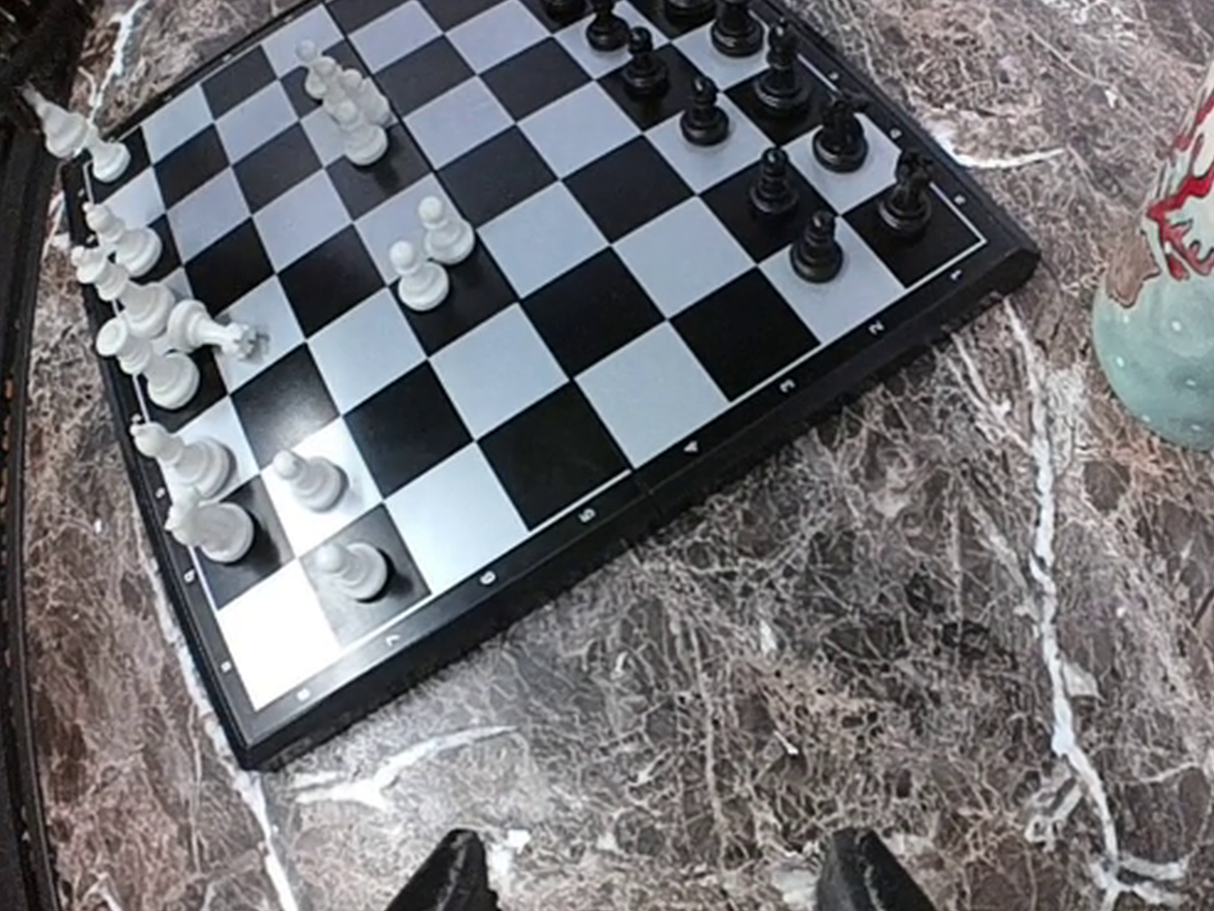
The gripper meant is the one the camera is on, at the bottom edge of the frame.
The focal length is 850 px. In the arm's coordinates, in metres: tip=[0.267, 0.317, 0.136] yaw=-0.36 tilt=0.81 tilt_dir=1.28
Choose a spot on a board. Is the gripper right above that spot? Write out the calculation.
Board: pixel (631, 343)
Going straight down, the gripper lands at: (695, 803)
Error right in the picture ≈ -0.017 m
Error up in the picture ≈ 0.126 m
Picture right, in the arm's axes = (cos(yaw), sin(yaw)) = (cos(-0.36), sin(-0.36)) = (0.936, -0.352)
Picture up, in the arm's axes = (-sin(yaw), cos(yaw)) = (0.352, 0.936)
Move = error right × picture right + error up × picture up = -0.017 × (0.936, -0.352) + 0.126 × (0.352, 0.936) = (0.028, 0.124) m
Target = tip + move = (0.267, 0.317) + (0.028, 0.124) = (0.295, 0.441) m
Length of the move = √(0.028² + 0.124²) = 0.127 m
Lined up (within 0.02 m)? 0.127 ≥ 0.02, so no
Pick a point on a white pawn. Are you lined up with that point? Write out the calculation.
White pawn: pixel (422, 279)
Going straight down, the gripper lands at: (695, 803)
Error right in the picture ≈ -0.079 m
Error up in the picture ≈ 0.148 m
Picture right, in the arm's axes = (cos(yaw), sin(yaw)) = (cos(-0.36), sin(-0.36)) = (0.936, -0.352)
Picture up, in the arm's axes = (-sin(yaw), cos(yaw)) = (0.352, 0.936)
Move = error right × picture right + error up × picture up = -0.079 × (0.936, -0.352) + 0.148 × (0.352, 0.936) = (-0.022, 0.166) m
Target = tip + move = (0.267, 0.317) + (-0.022, 0.166) = (0.245, 0.483) m
Length of the move = √((-0.022)² + 0.166²) = 0.167 m
Lined up (within 0.02 m)? 0.167 ≥ 0.02, so no
